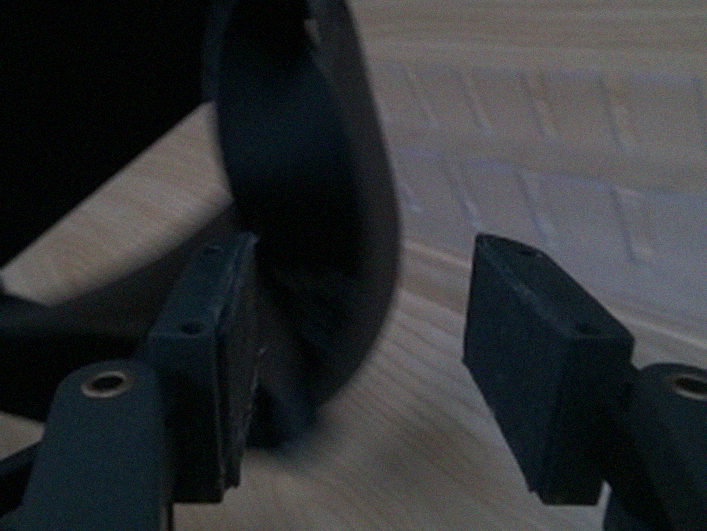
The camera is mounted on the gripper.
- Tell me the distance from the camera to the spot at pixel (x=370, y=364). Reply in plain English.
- Looking through the camera, the spot at pixel (x=370, y=364) is about 290 millimeters away.
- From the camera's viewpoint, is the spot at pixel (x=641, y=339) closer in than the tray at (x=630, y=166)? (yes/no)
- yes
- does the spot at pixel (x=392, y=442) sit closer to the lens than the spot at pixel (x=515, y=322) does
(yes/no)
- no
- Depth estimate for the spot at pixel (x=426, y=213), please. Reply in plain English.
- The spot at pixel (x=426, y=213) has a depth from the camera of 314 millimeters.
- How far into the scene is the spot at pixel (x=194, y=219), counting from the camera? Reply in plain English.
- In camera coordinates, the spot at pixel (x=194, y=219) has a depth of 457 millimeters.
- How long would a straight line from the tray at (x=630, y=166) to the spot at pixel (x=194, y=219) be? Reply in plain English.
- The tray at (x=630, y=166) and the spot at pixel (x=194, y=219) sit about 301 millimeters from each other.
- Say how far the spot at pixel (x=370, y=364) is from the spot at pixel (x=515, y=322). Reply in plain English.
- The distance from the spot at pixel (x=370, y=364) to the spot at pixel (x=515, y=322) is 206 millimeters.
